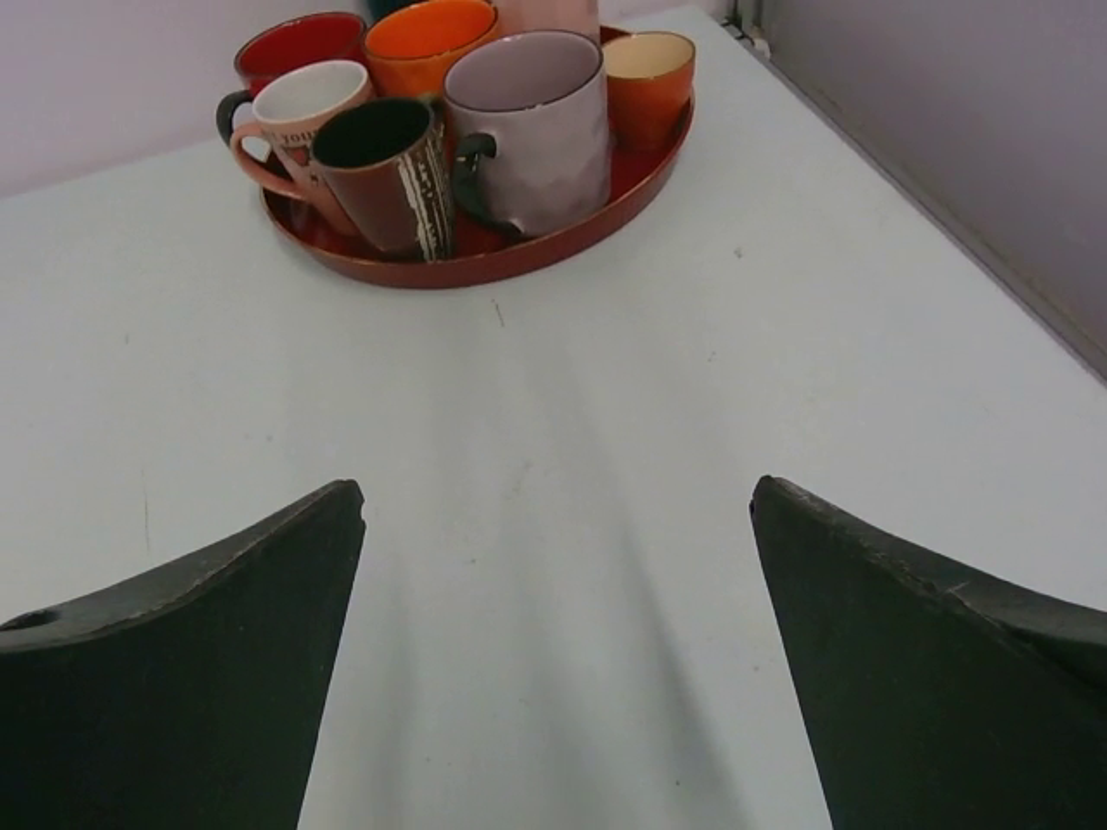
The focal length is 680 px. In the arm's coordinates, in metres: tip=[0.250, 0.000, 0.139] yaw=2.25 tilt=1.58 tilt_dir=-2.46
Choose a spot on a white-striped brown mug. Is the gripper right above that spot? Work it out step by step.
White-striped brown mug: pixel (402, 182)
Where the gripper would land: (608, 671)
Gap right in the picture: about -0.086 m
Gap up in the picture: about 0.228 m
Picture right, in the arm's axes = (cos(yaw), sin(yaw)) = (cos(2.25), sin(2.25)) = (-0.628, 0.778)
Picture up, in the arm's axes = (-sin(yaw), cos(yaw)) = (-0.778, -0.628)
Move = gap right * picture right + gap up * picture up = -0.086 * (-0.628, 0.778) + 0.228 * (-0.778, -0.628) = (-0.123, -0.210) m
Target = tip + move = (0.250, 0.000) + (-0.123, -0.210) = (0.127, -0.210) m
Length of the move = sqrt((-0.123)^2 + (-0.210)^2) = 0.243 m
Lined up (within 0.02 m)? 0.243 >= 0.02, so no
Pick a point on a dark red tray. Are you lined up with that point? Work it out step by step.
Dark red tray: pixel (502, 268)
Where the gripper would land: (608, 671)
Gap right in the picture: about -0.046 m
Gap up in the picture: about 0.217 m
Picture right, in the arm's axes = (cos(yaw), sin(yaw)) = (cos(2.25), sin(2.25)) = (-0.628, 0.778)
Picture up, in the arm's axes = (-sin(yaw), cos(yaw)) = (-0.778, -0.628)
Move = gap right * picture right + gap up * picture up = -0.046 * (-0.628, 0.778) + 0.217 * (-0.778, -0.628) = (-0.140, -0.172) m
Target = tip + move = (0.250, 0.000) + (-0.140, -0.172) = (0.110, -0.172) m
Length of the move = sqrt((-0.140)^2 + (-0.172)^2) = 0.222 m
Lined up (within 0.02 m)? 0.222 >= 0.02, so no
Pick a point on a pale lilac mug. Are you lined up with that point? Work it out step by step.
Pale lilac mug: pixel (533, 135)
Where the gripper would land: (608, 671)
Gap right in the picture: about -0.018 m
Gap up in the picture: about 0.252 m
Picture right, in the arm's axes = (cos(yaw), sin(yaw)) = (cos(2.25), sin(2.25)) = (-0.628, 0.778)
Picture up, in the arm's axes = (-sin(yaw), cos(yaw)) = (-0.778, -0.628)
Move = gap right * picture right + gap up * picture up = -0.018 * (-0.628, 0.778) + 0.252 * (-0.778, -0.628) = (-0.185, -0.172) m
Target = tip + move = (0.250, 0.000) + (-0.185, -0.172) = (0.065, -0.172) m
Length of the move = sqrt((-0.185)^2 + (-0.172)^2) = 0.253 m
Lined up (within 0.02 m)? 0.253 >= 0.02, so no
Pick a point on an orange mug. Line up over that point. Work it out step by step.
Orange mug: pixel (433, 38)
Where the gripper would land: (608, 671)
Gap right in the picture: about -0.089 m
Gap up in the picture: about 0.398 m
Picture right, in the arm's axes = (cos(yaw), sin(yaw)) = (cos(2.25), sin(2.25)) = (-0.628, 0.778)
Picture up, in the arm's axes = (-sin(yaw), cos(yaw)) = (-0.778, -0.628)
Move = gap right * picture right + gap up * picture up = -0.089 * (-0.628, 0.778) + 0.398 * (-0.778, -0.628) = (-0.254, -0.319) m
Target = tip + move = (0.250, 0.000) + (-0.254, -0.319) = (-0.004, -0.319) m
Length of the move = sqrt((-0.254)^2 + (-0.319)^2) = 0.408 m
Lined up before moving (within 0.02 m)? 0.408 >= 0.02, so no
